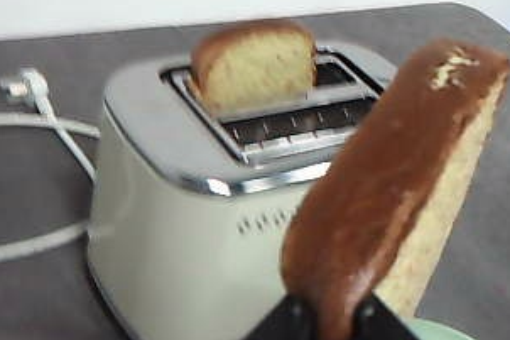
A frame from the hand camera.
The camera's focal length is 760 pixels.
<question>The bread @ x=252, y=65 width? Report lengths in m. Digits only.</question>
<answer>0.060</answer>
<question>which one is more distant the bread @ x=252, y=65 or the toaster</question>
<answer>bread</answer>
